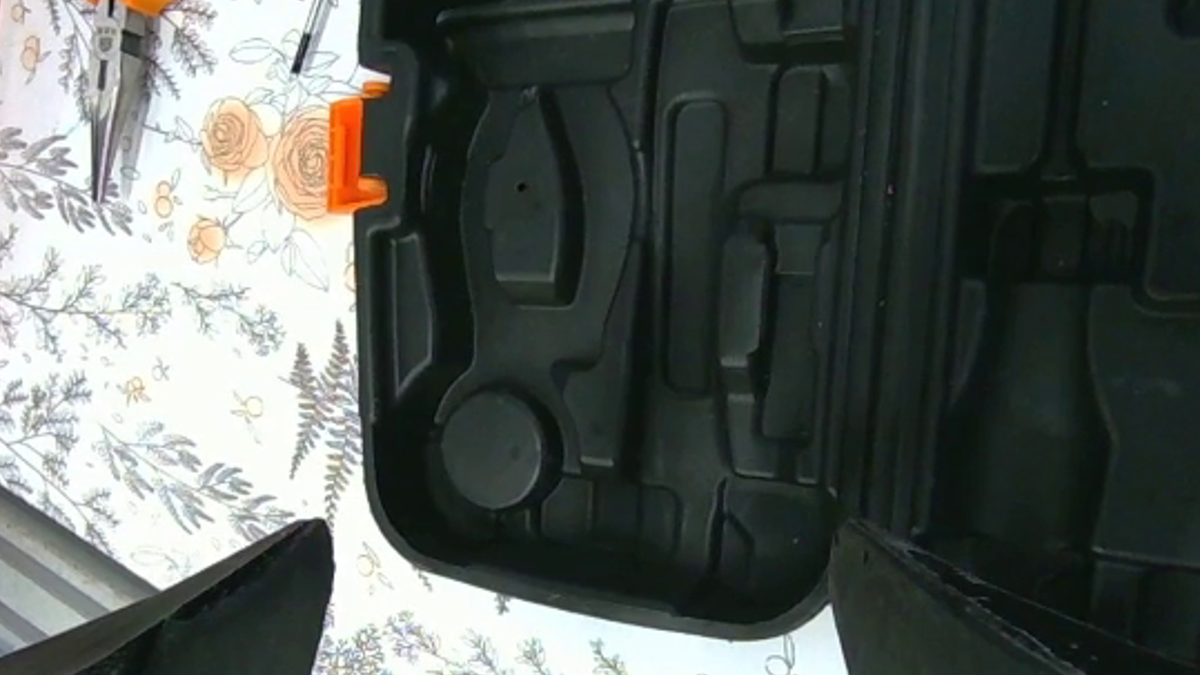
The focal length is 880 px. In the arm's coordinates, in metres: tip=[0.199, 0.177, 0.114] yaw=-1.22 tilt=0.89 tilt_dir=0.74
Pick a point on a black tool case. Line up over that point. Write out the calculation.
Black tool case: pixel (813, 206)
Spot straight below the gripper: (727, 475)
Gap right in the picture ≈ 0.022 m
Gap up in the picture ≈ 0.068 m
Picture right, in the arm's axes = (cos(yaw), sin(yaw)) = (cos(-1.22), sin(-1.22)) = (0.344, -0.939)
Picture up, in the arm's axes = (-sin(yaw), cos(yaw)) = (0.939, 0.344)
Move = gap right · picture right + gap up · picture up = 0.022 · (0.344, -0.939) + 0.068 · (0.939, 0.344) = (0.071, 0.003) m
Goal = tip + move = (0.199, 0.177) + (0.071, 0.003) = (0.270, 0.180) m
Length of the move = √(0.071² + 0.003²) = 0.071 m
Lined up before moving (within 0.02 m)? 0.071 ≥ 0.02, so no
